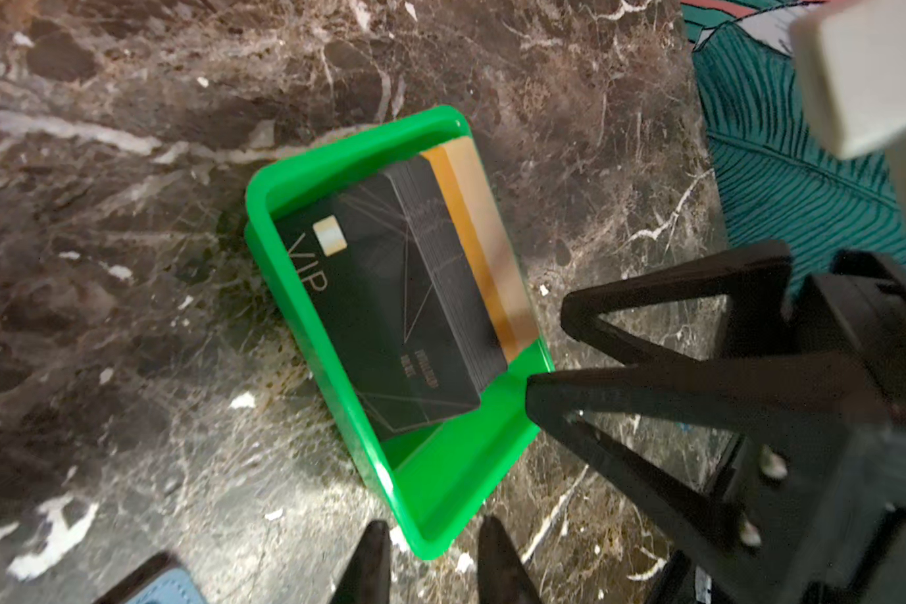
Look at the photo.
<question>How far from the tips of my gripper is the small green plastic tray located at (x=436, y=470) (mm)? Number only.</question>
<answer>91</answer>
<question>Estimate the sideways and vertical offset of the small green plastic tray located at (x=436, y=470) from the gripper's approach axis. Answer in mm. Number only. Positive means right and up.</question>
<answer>(4, -57)</answer>
